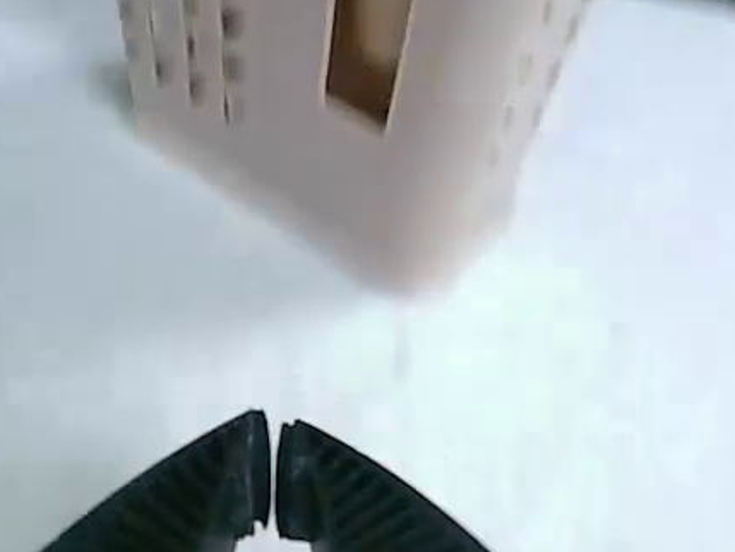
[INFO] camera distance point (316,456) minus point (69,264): -13 cm
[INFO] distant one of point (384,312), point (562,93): Point (562,93)
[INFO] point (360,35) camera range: 21 cm
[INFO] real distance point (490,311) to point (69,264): 14 cm
